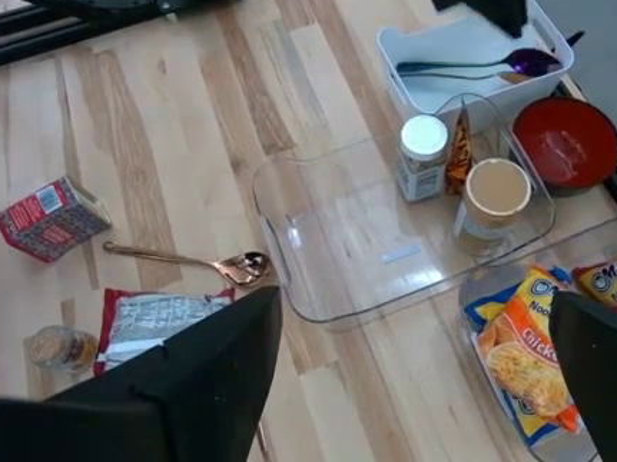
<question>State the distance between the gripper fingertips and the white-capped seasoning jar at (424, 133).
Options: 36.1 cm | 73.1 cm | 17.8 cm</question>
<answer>36.1 cm</answer>
